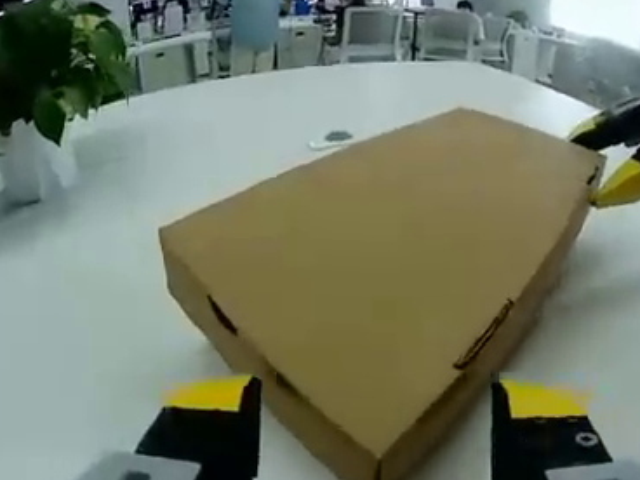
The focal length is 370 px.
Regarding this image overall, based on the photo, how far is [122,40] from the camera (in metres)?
0.46

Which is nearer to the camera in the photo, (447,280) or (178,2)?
(447,280)

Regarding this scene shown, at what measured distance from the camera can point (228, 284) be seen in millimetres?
141

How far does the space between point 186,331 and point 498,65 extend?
3920mm

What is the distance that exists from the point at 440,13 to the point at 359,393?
3379mm

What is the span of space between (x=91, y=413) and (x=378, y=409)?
20.3 cm

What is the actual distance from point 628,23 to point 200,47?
15.498 feet

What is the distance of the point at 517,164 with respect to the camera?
0.717 feet

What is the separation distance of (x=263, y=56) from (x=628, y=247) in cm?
279.3

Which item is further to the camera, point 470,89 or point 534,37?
point 534,37

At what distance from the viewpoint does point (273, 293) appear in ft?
0.45

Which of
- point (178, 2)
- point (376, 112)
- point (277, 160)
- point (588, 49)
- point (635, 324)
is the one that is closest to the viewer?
point (635, 324)

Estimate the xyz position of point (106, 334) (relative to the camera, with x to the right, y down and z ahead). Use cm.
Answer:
(-16.7, 7.4, 24.4)

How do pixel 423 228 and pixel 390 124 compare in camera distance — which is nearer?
pixel 423 228

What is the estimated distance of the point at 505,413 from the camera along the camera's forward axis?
8.5 centimetres

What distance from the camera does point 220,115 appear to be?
64.8cm

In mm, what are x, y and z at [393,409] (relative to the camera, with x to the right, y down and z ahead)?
(21, 52, 101)

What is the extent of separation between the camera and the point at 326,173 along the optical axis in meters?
0.21

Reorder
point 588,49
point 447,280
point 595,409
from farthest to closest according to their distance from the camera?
1. point 588,49
2. point 595,409
3. point 447,280

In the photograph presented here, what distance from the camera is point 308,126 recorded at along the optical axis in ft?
1.85

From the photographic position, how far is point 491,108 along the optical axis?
2.033ft

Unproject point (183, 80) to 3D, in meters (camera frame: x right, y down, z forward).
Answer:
(-1.189, -1.290, 2.722)

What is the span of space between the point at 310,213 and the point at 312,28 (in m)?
3.00
